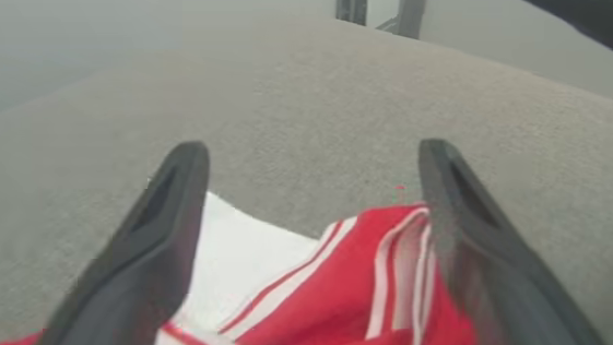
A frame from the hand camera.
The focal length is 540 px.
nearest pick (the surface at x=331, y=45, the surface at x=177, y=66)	the surface at x=177, y=66
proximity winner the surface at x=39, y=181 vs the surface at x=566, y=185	the surface at x=39, y=181
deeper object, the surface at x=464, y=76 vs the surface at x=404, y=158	the surface at x=464, y=76
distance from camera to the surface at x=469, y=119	42.7 cm
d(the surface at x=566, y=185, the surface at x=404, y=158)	11.0 cm
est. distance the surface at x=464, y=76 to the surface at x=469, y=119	8.3 cm
